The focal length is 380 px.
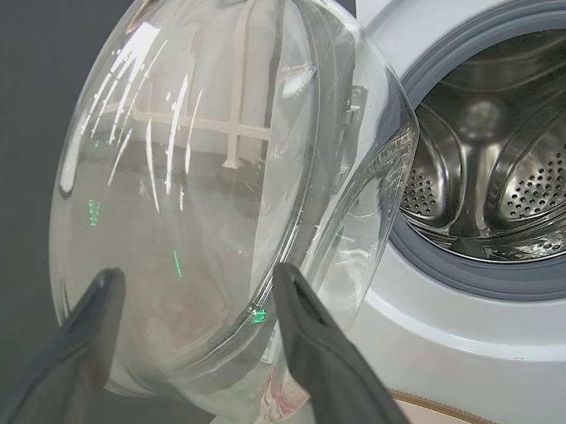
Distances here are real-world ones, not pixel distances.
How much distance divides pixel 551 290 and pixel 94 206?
51.4cm

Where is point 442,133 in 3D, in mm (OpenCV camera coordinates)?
(271, -137, 721)

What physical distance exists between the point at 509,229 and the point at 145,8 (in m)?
0.751

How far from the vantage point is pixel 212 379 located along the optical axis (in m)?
0.178

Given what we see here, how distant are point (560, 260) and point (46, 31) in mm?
568

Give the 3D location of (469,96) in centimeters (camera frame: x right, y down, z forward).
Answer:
(30.0, -18.9, 68.5)

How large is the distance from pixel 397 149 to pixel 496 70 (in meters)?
0.494

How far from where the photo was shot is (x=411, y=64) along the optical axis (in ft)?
1.371

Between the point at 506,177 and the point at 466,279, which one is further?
the point at 506,177

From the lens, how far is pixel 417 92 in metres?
0.426

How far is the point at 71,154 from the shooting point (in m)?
0.123

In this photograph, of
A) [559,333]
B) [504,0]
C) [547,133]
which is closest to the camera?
[504,0]

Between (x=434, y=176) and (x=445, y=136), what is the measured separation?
0.247ft

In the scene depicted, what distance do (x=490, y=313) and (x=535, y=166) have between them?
1.018 feet

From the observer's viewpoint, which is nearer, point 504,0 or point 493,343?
point 504,0

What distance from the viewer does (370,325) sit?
542 mm

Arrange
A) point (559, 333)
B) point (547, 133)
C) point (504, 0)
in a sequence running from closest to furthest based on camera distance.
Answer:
point (504, 0), point (559, 333), point (547, 133)

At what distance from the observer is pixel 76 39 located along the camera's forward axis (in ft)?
0.378

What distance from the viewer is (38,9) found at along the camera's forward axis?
0.101 meters

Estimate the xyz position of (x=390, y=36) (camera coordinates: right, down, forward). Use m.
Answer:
(0.107, -0.178, 0.410)

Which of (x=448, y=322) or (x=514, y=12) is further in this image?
(x=448, y=322)

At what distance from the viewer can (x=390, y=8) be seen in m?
0.393

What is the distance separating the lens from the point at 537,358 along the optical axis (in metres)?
0.501
